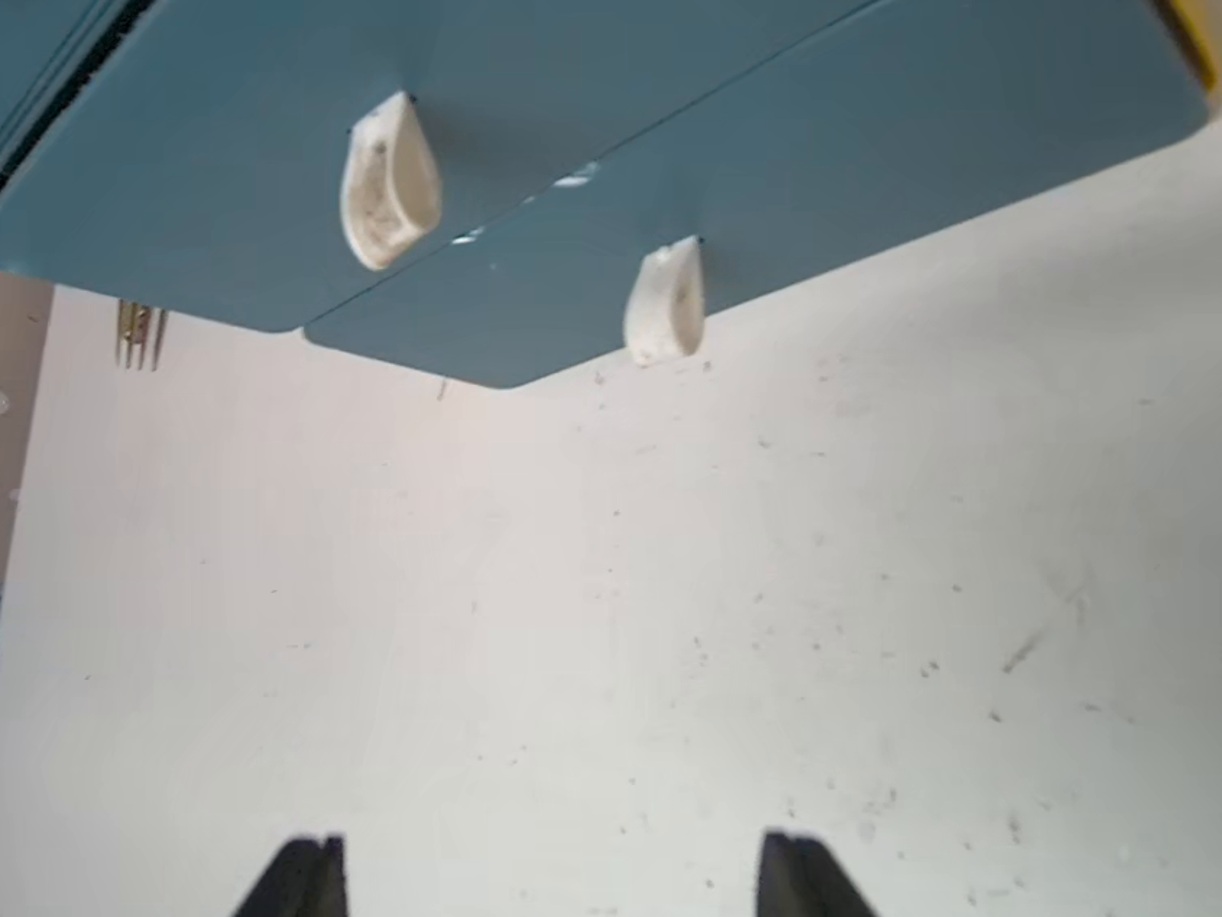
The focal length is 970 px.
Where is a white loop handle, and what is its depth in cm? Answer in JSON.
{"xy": [389, 178], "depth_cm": 14.2}
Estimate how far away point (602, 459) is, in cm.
25.9
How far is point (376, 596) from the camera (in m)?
0.317
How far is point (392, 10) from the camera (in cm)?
13.2
